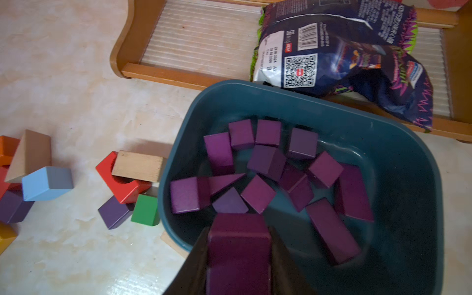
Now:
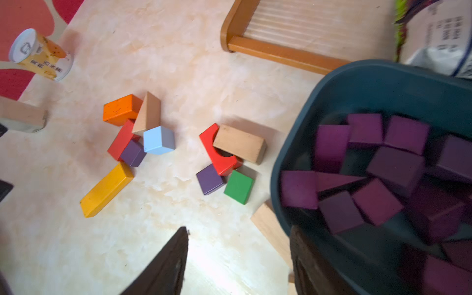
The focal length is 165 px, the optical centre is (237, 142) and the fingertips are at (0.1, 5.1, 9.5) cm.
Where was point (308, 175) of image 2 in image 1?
[191, 180]
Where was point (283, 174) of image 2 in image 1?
[172, 185]
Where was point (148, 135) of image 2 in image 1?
[29, 180]
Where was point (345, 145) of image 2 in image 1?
[229, 149]
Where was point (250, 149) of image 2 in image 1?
[150, 170]
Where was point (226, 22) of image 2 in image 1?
[115, 50]
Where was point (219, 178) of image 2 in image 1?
[125, 207]
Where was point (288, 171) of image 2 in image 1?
[175, 181]
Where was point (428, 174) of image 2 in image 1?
[291, 158]
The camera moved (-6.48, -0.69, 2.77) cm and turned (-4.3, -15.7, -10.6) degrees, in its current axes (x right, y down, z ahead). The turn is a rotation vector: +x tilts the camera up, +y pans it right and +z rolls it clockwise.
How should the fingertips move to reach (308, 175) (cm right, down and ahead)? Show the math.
Match in image 1: (191, 180)
Lens distortion: small
With the camera's turn undone = (191, 180) rotated by (4.3, 15.7, 10.6) degrees = (233, 161)
Shift in x = 233 - 308 = -75 px
Pixels from centre = 233 - 237 = -4 px
Depth = (focal length * move right - pixels from centre * move ahead) / shift = (165 * (-6.48) - (-4) * 2.77) / (-75) = (-1069.2 - (-11.08)) / (-75) = -1058.12 / (-75) = 14.1 cm
Right of the camera ~ 6.1 cm
Down from the camera ~ 2.6 cm
From the fingertips = (right, down, depth) - fingertips = (6.1, 2.6, 14.1) - (0.1, 5.1, 9.5) = (6.0, -2.5, 4.6) cm
Between the fingers? no
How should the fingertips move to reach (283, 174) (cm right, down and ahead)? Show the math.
Match in image 1: (172, 185)
Lens distortion: small
With the camera's turn undone = (172, 185) rotated by (4.3, 15.7, 10.6) degrees = (216, 162)
Shift in x = 216 - 283 = -67 px
Pixels from centre = 216 - 237 = -21 px
Depth = (focal length * move right - pixels from centre * move ahead) / shift = (165 * (-6.48) - (-21) * 2.77) / (-67) = (-1069.2 - (-58.17)) / (-67) = -1011.03 / (-67) = 15.1 cm
Right of the camera ~ 4.3 cm
Down from the camera ~ 2.8 cm
From the fingertips = (right, down, depth) - fingertips = (4.3, 2.8, 15.1) - (0.1, 5.1, 9.5) = (4.2, -2.3, 5.6) cm
Between the fingers? no
